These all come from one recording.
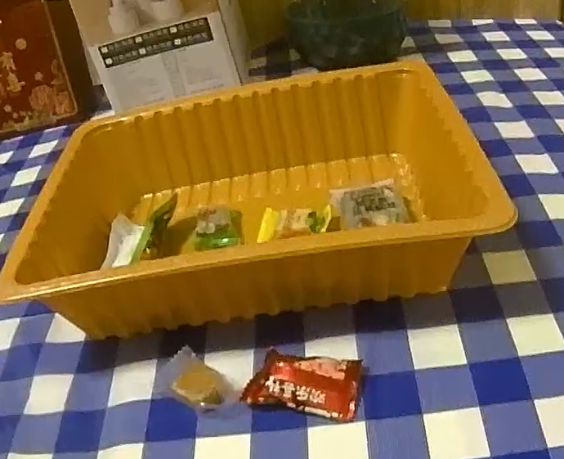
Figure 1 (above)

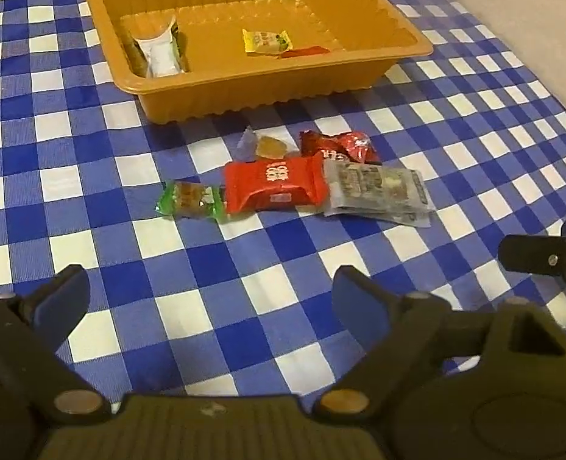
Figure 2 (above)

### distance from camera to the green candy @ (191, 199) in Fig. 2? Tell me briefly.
It's 28.7 cm away.

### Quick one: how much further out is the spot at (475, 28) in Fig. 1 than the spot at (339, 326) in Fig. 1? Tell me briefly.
It's 34.7 cm deeper.

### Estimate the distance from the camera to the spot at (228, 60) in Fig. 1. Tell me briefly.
I'd say 57.5 cm.

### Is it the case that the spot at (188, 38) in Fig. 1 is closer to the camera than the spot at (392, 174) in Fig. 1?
no

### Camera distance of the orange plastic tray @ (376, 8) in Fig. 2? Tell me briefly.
The depth is 39.0 cm.

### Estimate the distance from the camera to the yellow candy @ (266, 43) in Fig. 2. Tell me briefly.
Depth: 39.0 cm.

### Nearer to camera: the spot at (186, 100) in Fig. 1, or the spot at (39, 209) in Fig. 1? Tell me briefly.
That's the spot at (39, 209) in Fig. 1.

